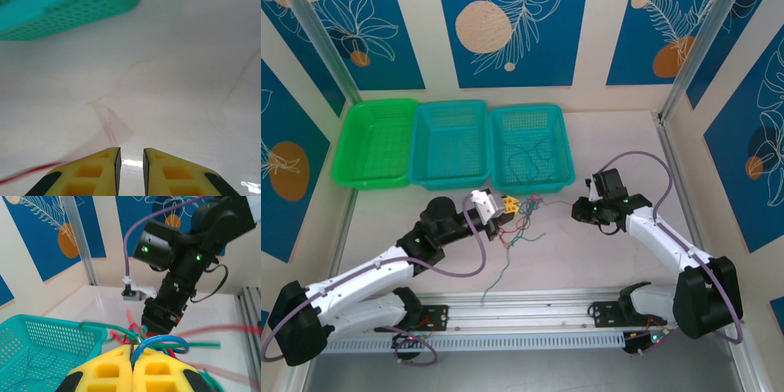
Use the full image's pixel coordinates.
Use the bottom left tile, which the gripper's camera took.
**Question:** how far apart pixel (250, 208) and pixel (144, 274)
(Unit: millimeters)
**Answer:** 581 millimeters

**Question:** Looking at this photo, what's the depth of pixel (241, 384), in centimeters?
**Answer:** 32.3 centimeters

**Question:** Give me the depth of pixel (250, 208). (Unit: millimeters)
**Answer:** 204 millimeters

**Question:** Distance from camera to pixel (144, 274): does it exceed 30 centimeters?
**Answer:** Yes

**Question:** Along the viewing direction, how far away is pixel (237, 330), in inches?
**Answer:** 17.4 inches

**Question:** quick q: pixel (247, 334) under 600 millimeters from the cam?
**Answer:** Yes

